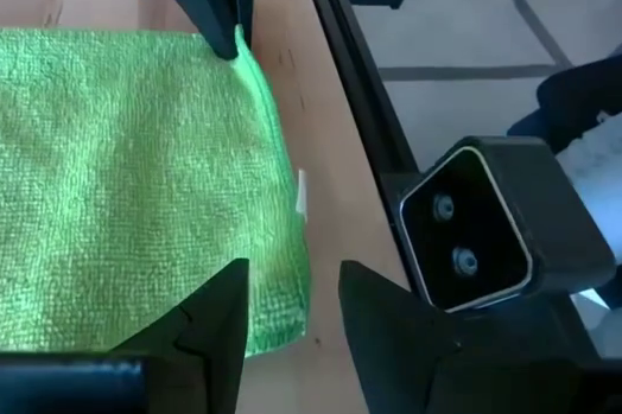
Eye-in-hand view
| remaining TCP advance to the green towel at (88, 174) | 39 millimetres |
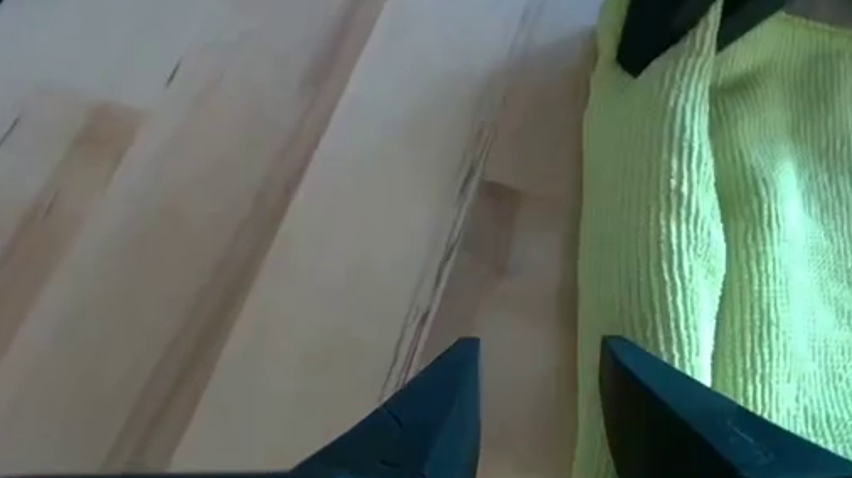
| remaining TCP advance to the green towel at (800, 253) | 44 millimetres |
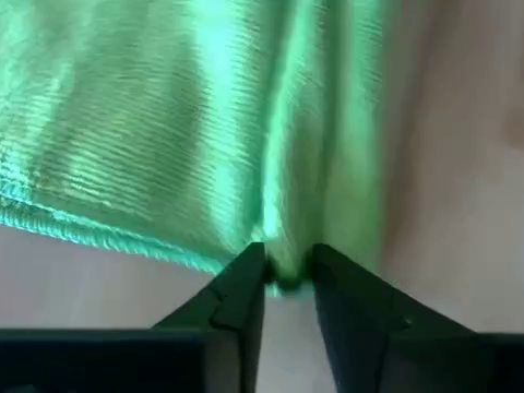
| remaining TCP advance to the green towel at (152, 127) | 18 millimetres |
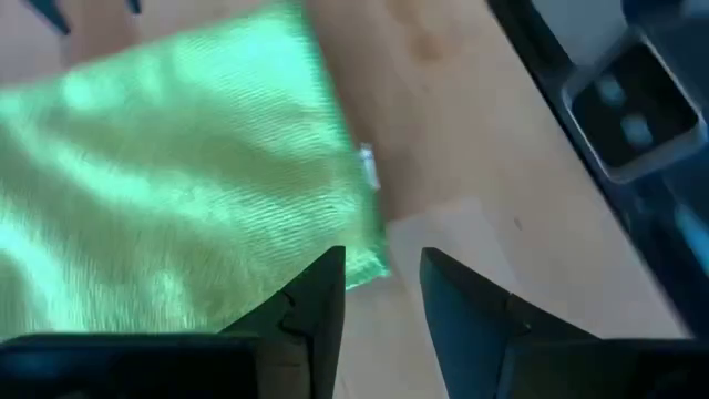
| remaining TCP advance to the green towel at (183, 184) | 55 millimetres |
